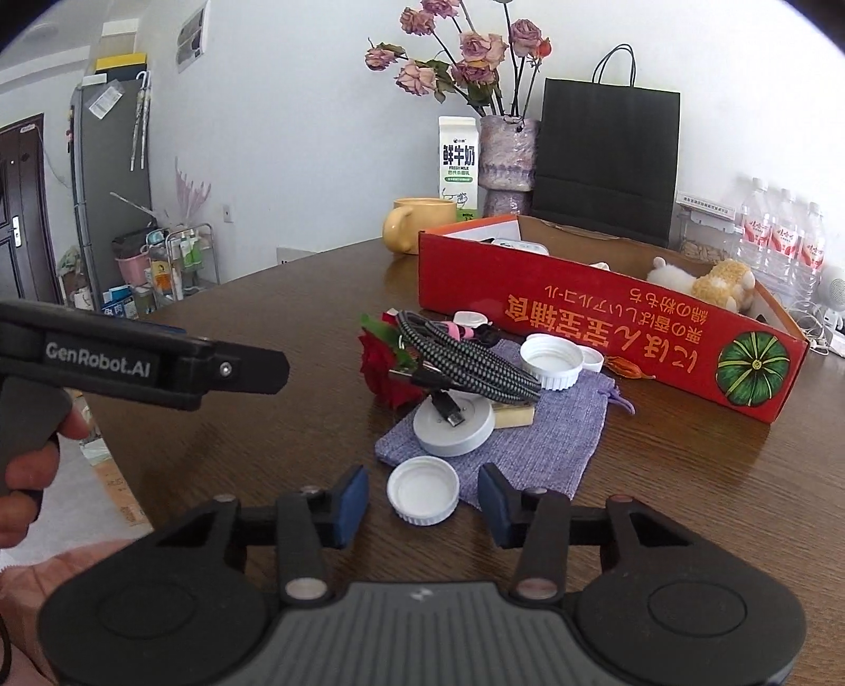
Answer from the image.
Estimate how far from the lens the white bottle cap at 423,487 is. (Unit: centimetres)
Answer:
Around 15.5 cm
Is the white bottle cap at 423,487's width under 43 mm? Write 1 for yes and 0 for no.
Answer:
1
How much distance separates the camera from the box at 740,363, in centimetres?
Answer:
Around 20.8 cm
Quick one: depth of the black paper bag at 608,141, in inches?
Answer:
Around 20.2 in
